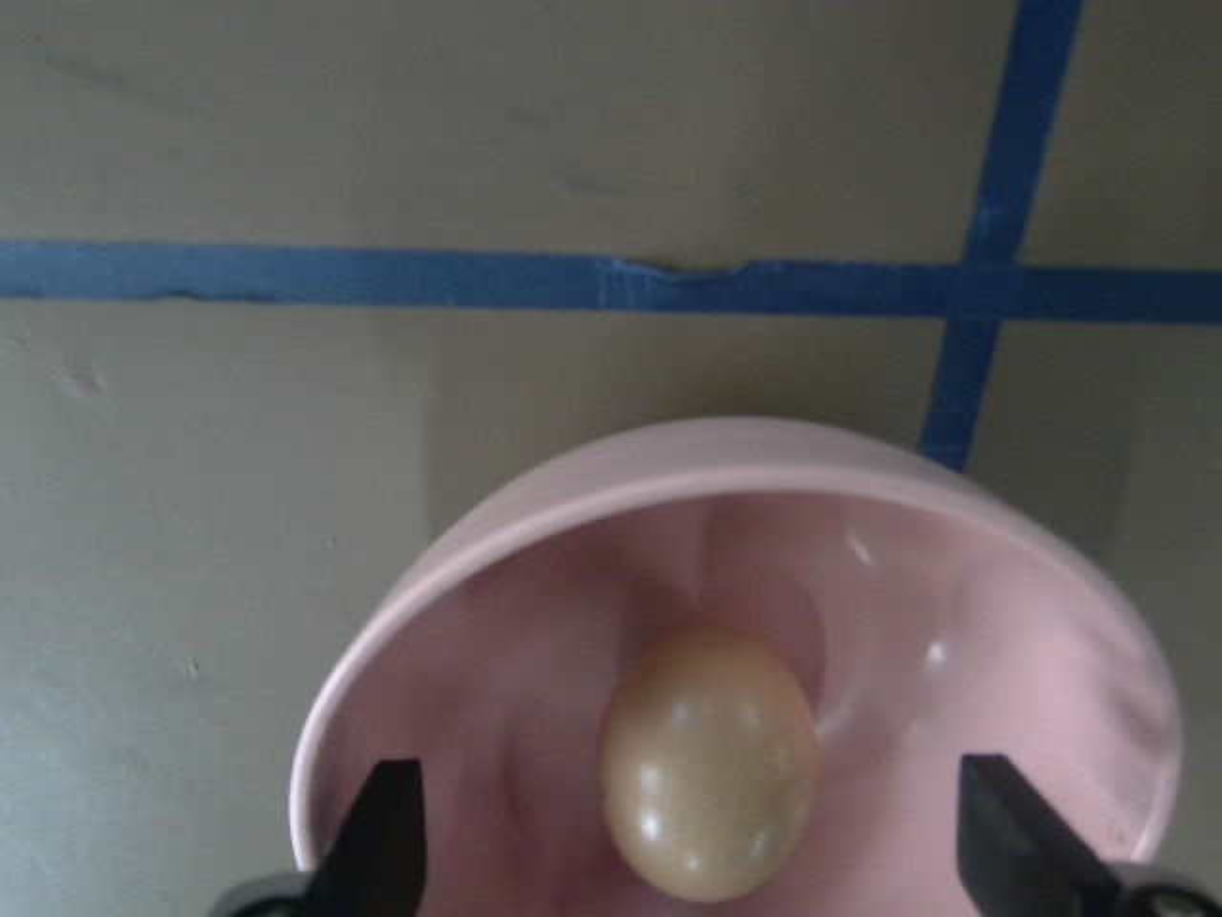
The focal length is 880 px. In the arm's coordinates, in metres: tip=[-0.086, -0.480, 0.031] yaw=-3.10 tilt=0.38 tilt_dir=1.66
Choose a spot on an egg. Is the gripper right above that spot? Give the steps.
Egg: pixel (707, 740)
Spot straight below the gripper: (684, 778)
Error right in the image ~ 0.003 m
Error up in the image ~ 0.007 m
Image right, in the arm's axes = (cos(yaw), sin(yaw)) = (cos(-3.10), sin(-3.10)) = (-0.999, -0.042)
Image up, in the arm's axes = (-sin(yaw), cos(yaw)) = (0.042, -0.999)
Move = error right * image right + error up * image up = 0.003 * (-0.999, -0.042) + 0.007 * (0.042, -0.999) = (-0.003, -0.007) m
Target = tip + move = (-0.086, -0.480) + (-0.003, -0.007) = (-0.089, -0.487) m
Distance to move = sqrt((-0.003)**2 + (-0.007)**2) = 0.008 m
Lined up (within 0.02 m)? 0.008 < 0.02, so yes
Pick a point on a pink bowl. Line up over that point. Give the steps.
Pink bowl: pixel (944, 631)
Spot straight below the gripper: (684, 778)
Error right in the image ~ 0.048 m
Error up in the image ~ 0.021 m
Image right, in the arm's axes = (cos(yaw), sin(yaw)) = (cos(-3.10), sin(-3.10)) = (-0.999, -0.042)
Image up, in the arm's axes = (-sin(yaw), cos(yaw)) = (0.042, -0.999)
Move = error right * image right + error up * image up = 0.048 * (-0.999, -0.042) + 0.021 * (0.042, -0.999) = (-0.047, -0.023) m
Target = tip + move = (-0.086, -0.480) + (-0.047, -0.023) = (-0.133, -0.503) m
Distance to move = sqrt((-0.047)**2 + (-0.023)**2) = 0.052 m
Already lined up (within 0.02 m)? 0.052 >= 0.02, so no
